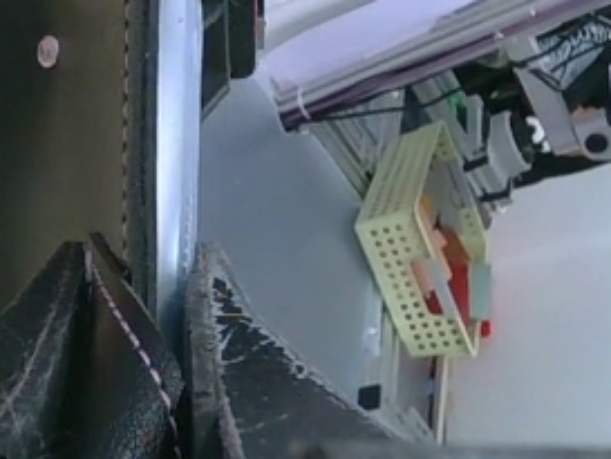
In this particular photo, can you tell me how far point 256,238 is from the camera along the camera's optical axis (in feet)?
2.891

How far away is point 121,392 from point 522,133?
1.546m

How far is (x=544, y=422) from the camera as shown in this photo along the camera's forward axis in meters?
2.981

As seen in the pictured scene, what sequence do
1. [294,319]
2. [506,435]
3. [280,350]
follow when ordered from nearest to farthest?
[506,435] → [280,350] → [294,319]

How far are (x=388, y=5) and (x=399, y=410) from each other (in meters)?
0.448

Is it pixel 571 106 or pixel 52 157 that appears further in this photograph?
pixel 571 106

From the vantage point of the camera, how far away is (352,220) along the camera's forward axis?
1099 millimetres

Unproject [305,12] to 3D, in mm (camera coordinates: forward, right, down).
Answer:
(583, 0, -147)

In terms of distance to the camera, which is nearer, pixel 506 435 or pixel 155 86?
pixel 506 435

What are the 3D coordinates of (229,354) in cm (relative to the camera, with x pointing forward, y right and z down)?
(9.5, -0.8, 1.3)

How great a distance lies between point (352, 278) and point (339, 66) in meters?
0.249

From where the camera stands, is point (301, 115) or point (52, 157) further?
point (301, 115)

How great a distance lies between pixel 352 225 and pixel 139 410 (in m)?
0.996

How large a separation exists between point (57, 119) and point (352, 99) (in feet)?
2.826

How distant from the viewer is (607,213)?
3389 millimetres

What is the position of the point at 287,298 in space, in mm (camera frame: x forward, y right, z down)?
(903, -21, 68)

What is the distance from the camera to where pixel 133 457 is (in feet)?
0.328

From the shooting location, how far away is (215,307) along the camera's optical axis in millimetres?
110

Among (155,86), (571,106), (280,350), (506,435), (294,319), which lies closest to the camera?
(506,435)

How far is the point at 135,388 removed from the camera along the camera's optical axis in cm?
10.5

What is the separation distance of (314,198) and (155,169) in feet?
2.921

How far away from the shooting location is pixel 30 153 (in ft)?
0.528

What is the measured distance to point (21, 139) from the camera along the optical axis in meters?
0.163
